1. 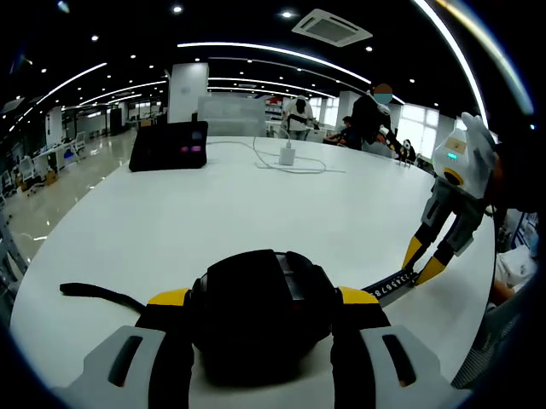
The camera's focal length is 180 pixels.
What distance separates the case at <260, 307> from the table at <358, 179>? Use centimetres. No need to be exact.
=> 57
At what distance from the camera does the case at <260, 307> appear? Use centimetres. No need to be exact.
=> 7
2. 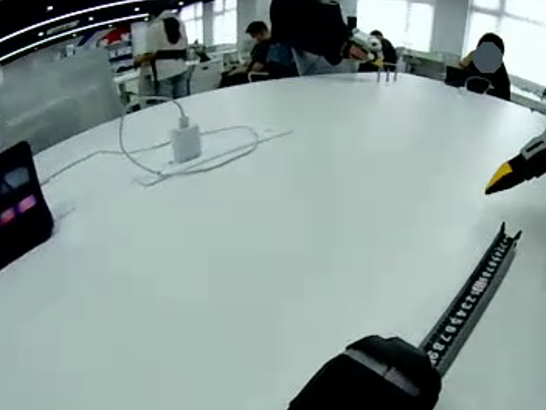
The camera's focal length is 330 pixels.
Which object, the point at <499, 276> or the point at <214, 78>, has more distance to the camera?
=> point at <214, 78>
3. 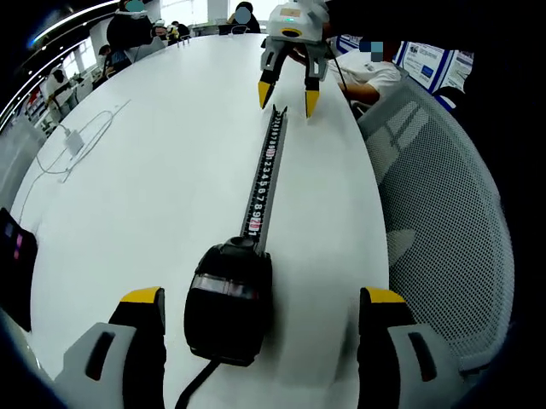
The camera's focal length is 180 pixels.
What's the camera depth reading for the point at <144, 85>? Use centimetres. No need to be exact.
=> 39
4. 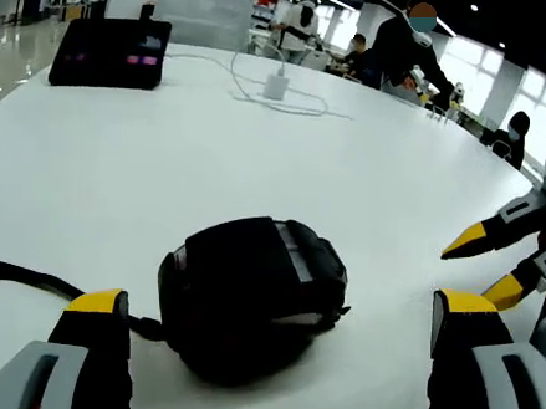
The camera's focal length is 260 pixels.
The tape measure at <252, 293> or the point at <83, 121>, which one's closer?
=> tape measure at <252, 293>
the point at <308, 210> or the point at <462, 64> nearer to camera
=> point at <308, 210>
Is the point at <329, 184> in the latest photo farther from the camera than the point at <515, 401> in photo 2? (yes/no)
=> Yes
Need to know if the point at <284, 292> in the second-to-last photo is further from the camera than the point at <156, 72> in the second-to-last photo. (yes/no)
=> No
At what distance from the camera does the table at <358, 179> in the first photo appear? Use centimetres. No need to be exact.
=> 53
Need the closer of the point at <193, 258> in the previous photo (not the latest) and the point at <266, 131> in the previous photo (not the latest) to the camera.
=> point at <193, 258> in the previous photo (not the latest)
